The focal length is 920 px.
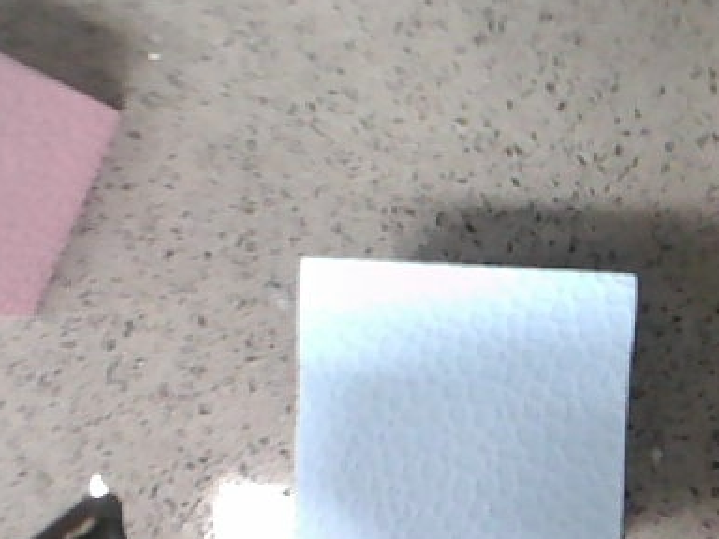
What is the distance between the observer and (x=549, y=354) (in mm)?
151

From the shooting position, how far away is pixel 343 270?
0.162m

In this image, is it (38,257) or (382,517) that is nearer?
(382,517)

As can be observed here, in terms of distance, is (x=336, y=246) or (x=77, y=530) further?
(x=336, y=246)

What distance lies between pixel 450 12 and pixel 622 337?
10.8 cm

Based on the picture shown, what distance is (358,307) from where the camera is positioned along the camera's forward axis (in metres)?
0.161

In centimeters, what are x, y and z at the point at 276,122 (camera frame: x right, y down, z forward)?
(-2.1, -3.7, 23.5)

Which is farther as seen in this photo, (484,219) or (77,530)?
(484,219)

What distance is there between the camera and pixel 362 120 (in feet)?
0.752

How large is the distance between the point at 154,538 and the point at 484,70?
14.4 centimetres

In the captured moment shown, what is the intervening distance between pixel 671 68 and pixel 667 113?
1.0 centimetres

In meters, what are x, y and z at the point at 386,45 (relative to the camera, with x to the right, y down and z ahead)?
(0.007, -0.055, 0.228)

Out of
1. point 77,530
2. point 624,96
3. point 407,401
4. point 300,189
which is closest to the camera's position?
point 77,530

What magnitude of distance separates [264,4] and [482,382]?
12.8 cm

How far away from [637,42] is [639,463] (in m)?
0.097

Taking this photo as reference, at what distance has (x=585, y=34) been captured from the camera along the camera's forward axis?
215 mm

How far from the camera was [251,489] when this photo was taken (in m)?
0.232

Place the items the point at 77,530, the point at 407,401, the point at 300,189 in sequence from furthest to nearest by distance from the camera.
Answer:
the point at 300,189 > the point at 407,401 > the point at 77,530

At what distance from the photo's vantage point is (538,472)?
151 mm

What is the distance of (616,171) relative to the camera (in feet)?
0.695

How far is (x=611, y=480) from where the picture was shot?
0.148 metres

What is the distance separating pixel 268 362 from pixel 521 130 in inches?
3.33

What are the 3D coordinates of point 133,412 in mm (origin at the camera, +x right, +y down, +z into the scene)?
(-58, 37, 242)
